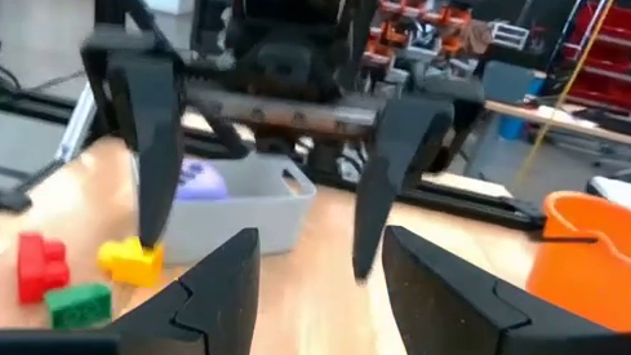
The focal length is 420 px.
How far off is the spot at pixel (630, 27) from whoever took this picture in m? A rough figure will do. Digits only. -> 3.9
How far does the camera sit from the spot at pixel (503, 80) in m? A rough figure will do. Digits only. -> 2.1
Tell me: the spot at pixel (269, 211) or the spot at pixel (396, 10), which is nearer the camera? -> spot at pixel (269, 211)
Could you estimate how far the spot at pixel (524, 177) is from the camera in m? A rough figure will do. Digits only. -> 3.3
How far is the spot at pixel (198, 198) from me, looking through this camera in m? A rough figure will do. Digits only. -> 0.4
The spot at pixel (199, 203) — depth in m? A rough figure will do. Digits only. -> 0.4
Using depth, how far is the spot at pixel (630, 27) from the spot at pixel (269, 211) in m? A rough figure will do. Digits only. -> 4.7
